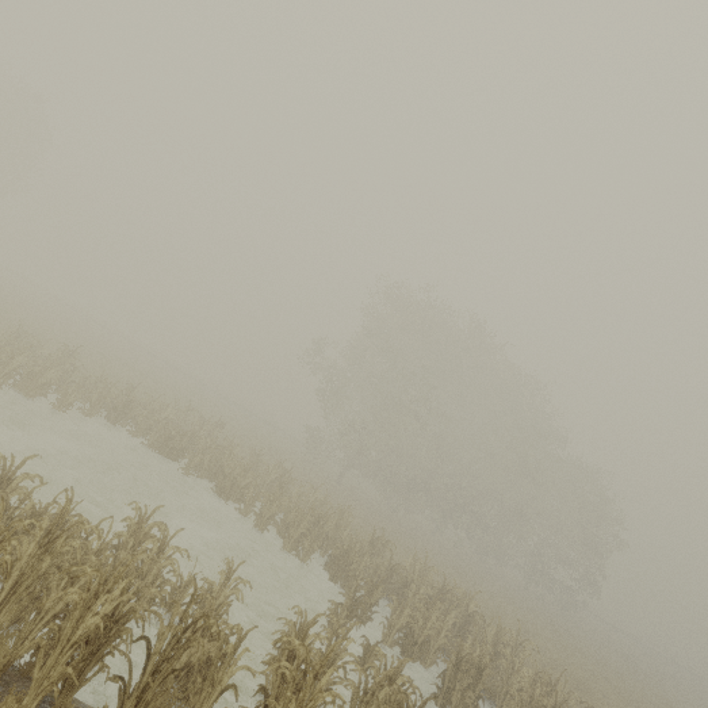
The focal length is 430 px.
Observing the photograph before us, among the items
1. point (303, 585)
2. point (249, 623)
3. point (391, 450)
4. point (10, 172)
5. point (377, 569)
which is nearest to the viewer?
point (249, 623)

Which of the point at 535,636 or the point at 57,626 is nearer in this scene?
the point at 57,626

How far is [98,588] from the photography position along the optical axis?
16.2 feet

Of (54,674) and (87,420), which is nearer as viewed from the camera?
(54,674)

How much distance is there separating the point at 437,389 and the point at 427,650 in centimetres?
2394

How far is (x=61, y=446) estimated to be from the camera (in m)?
14.4

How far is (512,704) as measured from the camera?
1015 centimetres

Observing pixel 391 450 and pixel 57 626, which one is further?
pixel 391 450

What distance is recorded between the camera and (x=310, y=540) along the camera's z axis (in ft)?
49.4

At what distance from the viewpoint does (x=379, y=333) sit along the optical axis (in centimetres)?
3174

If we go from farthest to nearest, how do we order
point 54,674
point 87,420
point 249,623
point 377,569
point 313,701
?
1. point 87,420
2. point 377,569
3. point 249,623
4. point 313,701
5. point 54,674

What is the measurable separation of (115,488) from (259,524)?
4.97 m

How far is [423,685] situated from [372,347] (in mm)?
23183

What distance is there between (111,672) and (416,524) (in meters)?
33.9

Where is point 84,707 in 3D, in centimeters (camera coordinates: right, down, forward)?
(-328, 432, 531)

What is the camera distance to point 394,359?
30.6m
